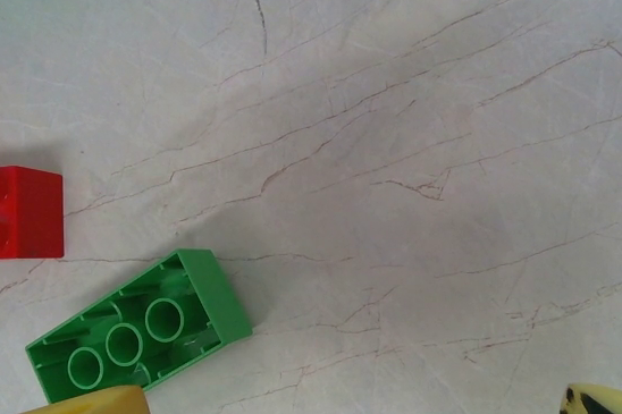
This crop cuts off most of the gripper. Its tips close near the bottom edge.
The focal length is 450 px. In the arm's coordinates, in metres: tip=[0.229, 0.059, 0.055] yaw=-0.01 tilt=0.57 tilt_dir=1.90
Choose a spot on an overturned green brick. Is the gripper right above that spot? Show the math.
Overturned green brick: at (137, 330)
Where the gripper would land: (384, 364)
Offset right in the picture ≈ -0.071 m
Offset up in the picture ≈ 0.012 m
Picture right, in the arm's axes = (cos(yaw), sin(yaw)) = (cos(-0.01), sin(-0.01)) = (1.000, -0.010)
Picture up, in the arm's axes = (-sin(yaw), cos(yaw)) = (0.010, 1.000)
Move = offset right * picture right + offset up * picture up = -0.071 * (1.000, -0.010) + 0.012 * (0.010, 1.000) = (-0.071, 0.013) m
New position = tip + move = (0.229, 0.059) + (-0.071, 0.013) = (0.158, 0.072) m
Distance to move = sqrt((-0.071)^2 + 0.013^2) = 0.072 m
Lined up (within 0.02 m)? 0.072 >= 0.02, so no
